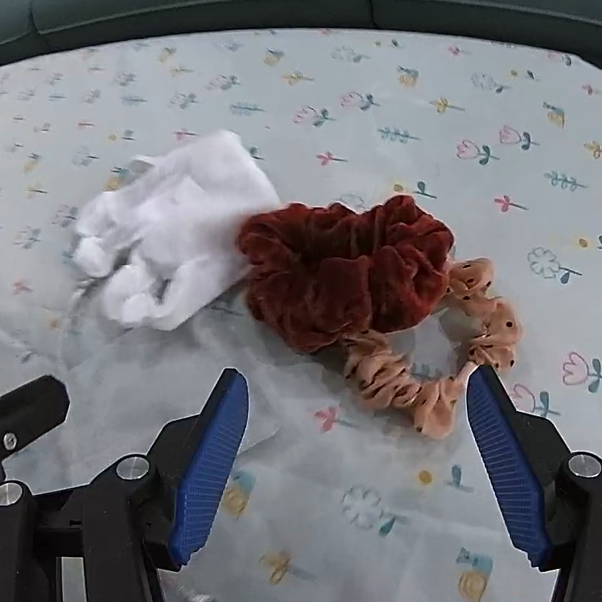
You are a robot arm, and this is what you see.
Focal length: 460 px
- how long is the dark red scrunchie actually, not in the image
(Unit: centimetres) Round it. Tell me briefly.
- 8cm.
- distance from camera to the dark red scrunchie in centimetres? Round it. Tell me briefly.
- 16cm.
